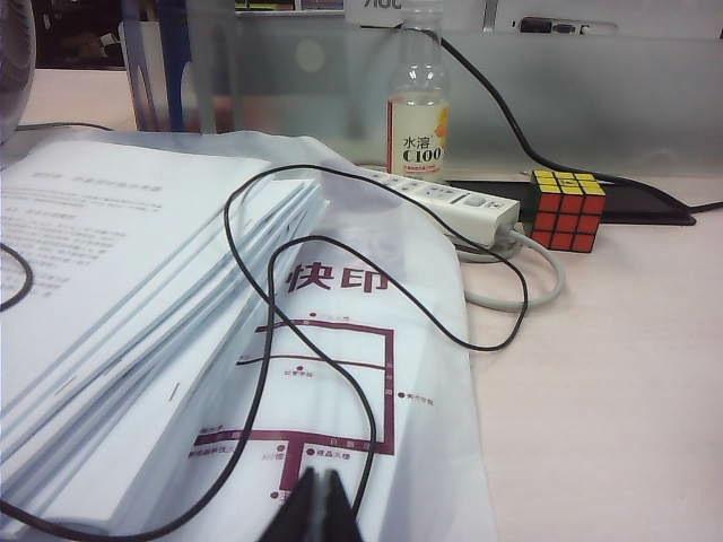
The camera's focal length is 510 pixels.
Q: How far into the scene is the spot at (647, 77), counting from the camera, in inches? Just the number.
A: 24.0
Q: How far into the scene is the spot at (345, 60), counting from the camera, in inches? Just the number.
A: 23.3
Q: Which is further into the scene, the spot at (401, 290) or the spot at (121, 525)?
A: spot at (401, 290)
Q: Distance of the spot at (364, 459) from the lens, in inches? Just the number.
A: 9.6
